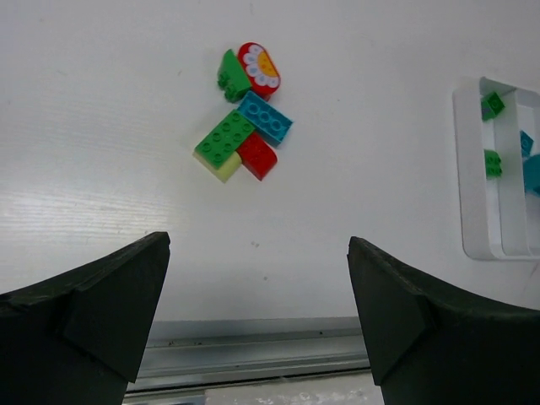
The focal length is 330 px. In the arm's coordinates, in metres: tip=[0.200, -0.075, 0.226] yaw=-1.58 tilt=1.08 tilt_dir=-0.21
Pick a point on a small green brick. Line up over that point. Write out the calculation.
Small green brick: at (218, 145)
Going straight down, the gripper lands at: (192, 252)
Offset right in the picture ≈ 0.017 m
Offset up in the picture ≈ 0.110 m
Picture right, in the arm's axes = (cos(yaw), sin(yaw)) = (cos(-1.58), sin(-1.58)) = (-0.009, -1.000)
Picture up, in the arm's axes = (-sin(yaw), cos(yaw)) = (1.000, -0.009)
Move = offset right × picture right + offset up × picture up = 0.017 × (-0.009, -1.000) + 0.110 × (1.000, -0.009) = (0.110, -0.018) m
Goal = tip + move = (0.200, -0.075) + (0.110, -0.018) = (0.310, -0.093) m
Length of the move = √(0.110² + (-0.018)²) = 0.111 m
Lined up before moving (within 0.02 m)? 0.111 ≥ 0.02, so no
